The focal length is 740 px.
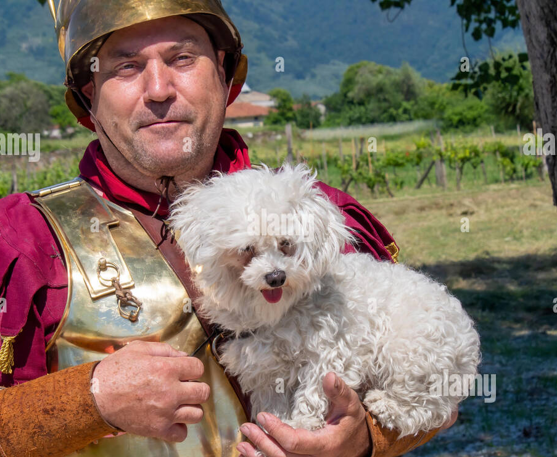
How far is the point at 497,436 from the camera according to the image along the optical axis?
698cm

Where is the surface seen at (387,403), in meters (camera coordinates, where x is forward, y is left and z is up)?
(2.25, -0.33, -0.53)

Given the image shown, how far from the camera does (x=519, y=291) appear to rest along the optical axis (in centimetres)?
1209

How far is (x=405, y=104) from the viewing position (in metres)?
78.5

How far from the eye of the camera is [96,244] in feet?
7.20

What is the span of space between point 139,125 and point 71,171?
26.5m

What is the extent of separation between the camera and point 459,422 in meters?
7.46

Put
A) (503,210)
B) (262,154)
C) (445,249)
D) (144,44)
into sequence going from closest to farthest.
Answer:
(144,44), (445,249), (503,210), (262,154)

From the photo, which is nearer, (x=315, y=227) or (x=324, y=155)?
(x=315, y=227)

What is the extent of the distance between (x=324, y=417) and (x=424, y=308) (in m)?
0.46

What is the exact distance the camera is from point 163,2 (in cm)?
228

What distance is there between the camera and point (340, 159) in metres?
27.6

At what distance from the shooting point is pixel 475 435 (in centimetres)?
710

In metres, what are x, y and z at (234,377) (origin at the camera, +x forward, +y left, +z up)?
(2.23, 0.13, -0.45)

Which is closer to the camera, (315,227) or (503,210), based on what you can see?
(315,227)

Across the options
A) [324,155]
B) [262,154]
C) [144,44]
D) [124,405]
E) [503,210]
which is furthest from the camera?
[262,154]

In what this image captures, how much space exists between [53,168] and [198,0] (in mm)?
26667

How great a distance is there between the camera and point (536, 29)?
12.1 feet

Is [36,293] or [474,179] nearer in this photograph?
[36,293]

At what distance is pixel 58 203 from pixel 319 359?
0.93 m

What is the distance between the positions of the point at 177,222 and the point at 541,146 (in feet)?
9.21

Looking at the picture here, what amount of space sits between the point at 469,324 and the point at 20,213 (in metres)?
1.46

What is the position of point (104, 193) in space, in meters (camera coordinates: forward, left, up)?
(2.42, 0.57, 0.11)
